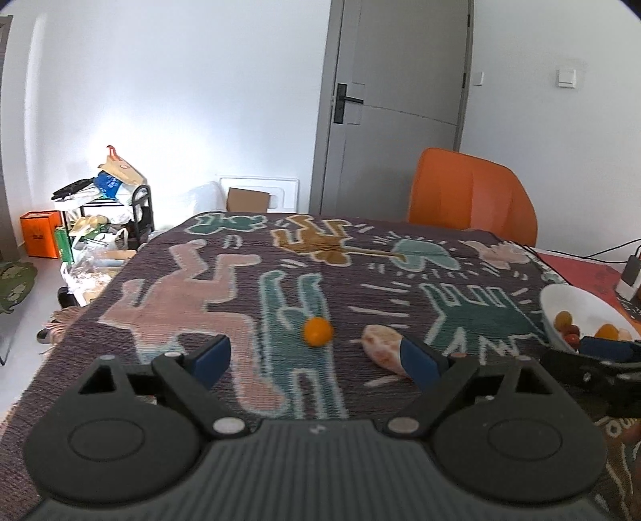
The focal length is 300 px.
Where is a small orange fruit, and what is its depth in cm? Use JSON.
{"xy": [317, 330], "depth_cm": 24.5}
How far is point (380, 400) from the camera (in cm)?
20.7
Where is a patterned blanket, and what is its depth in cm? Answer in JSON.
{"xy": [245, 277], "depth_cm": 33.6}
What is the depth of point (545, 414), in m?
0.051
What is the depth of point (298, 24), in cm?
123.6
